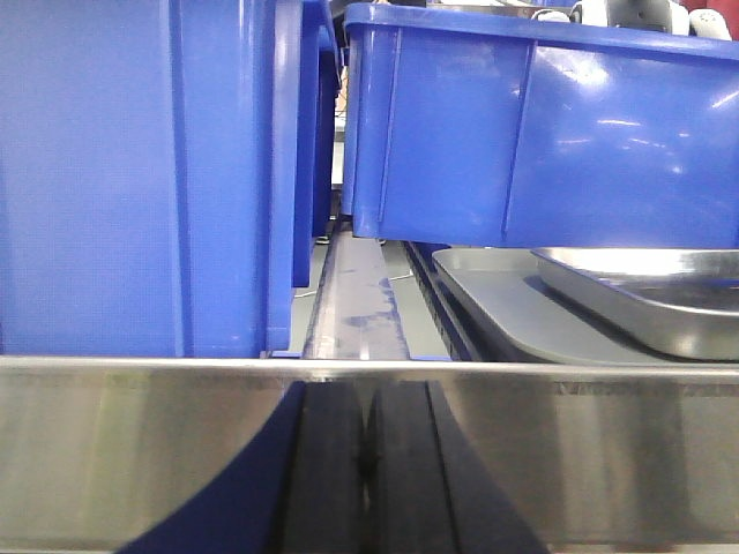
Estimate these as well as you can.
Q1. Please tell me the depth of the broad steel rail at column 140, row 451 as seen from the camera. Give it in centimetres.
A1. 20 centimetres.

Q2. As seen in the photo, which lies farther from the camera: the spot at pixel column 542, row 234 or the spot at pixel column 168, row 401?
A2. The spot at pixel column 542, row 234.

Q3. Distance, the broad steel rail at column 140, row 451 to the spot at pixel column 542, row 234 (centimetres)?
A3. 37 centimetres.

Q4. The spot at pixel column 367, row 34 is how far from the spot at pixel column 467, row 455 (centimetres)?
A4. 40 centimetres.

Q5. which is nearer, the spot at pixel column 642, row 83 or the spot at pixel column 336, row 374
A5. The spot at pixel column 336, row 374.

Q6. Which has more distance from the camera: the spot at pixel column 467, row 455 or the spot at pixel column 367, row 34?
A6. The spot at pixel column 367, row 34.

Q7. Find the distance between the spot at pixel column 642, row 83 and the spot at pixel column 336, row 374. Give it in centimetres.
A7. 37 centimetres.

Q8. Please tell me the depth of the spot at pixel column 72, row 531 as seen from the camera. Give it in centimetres.
A8. 21 centimetres.

